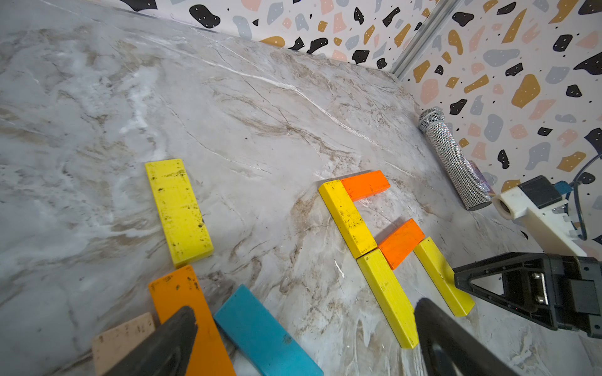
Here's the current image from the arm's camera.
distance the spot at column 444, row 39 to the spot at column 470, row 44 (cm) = 6.5
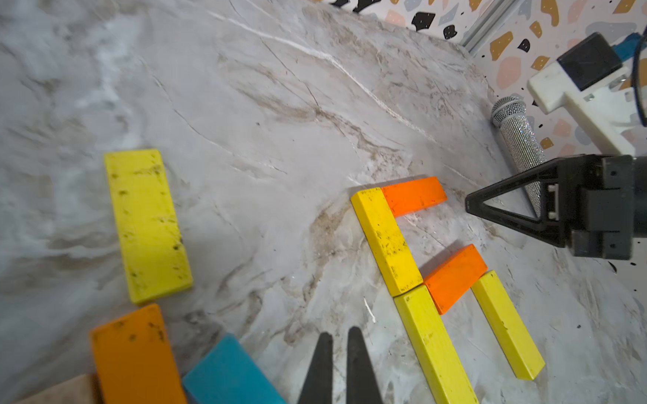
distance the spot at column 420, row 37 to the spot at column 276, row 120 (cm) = 40.3
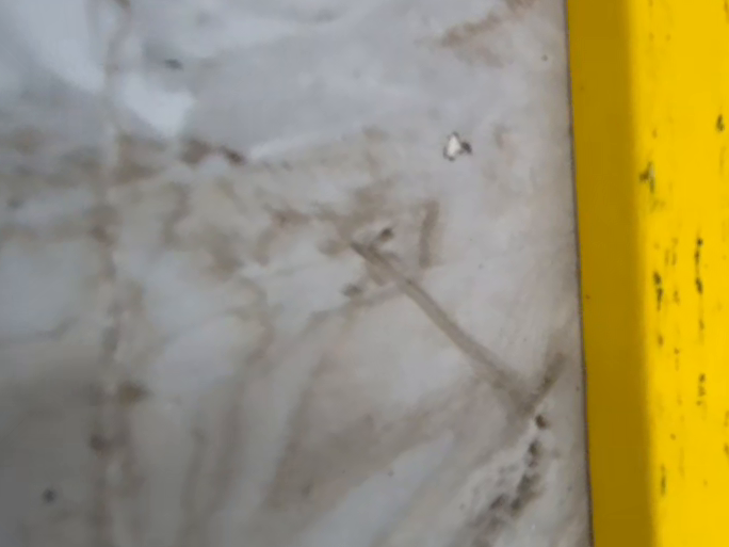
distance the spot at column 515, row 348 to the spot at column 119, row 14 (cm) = 5.8
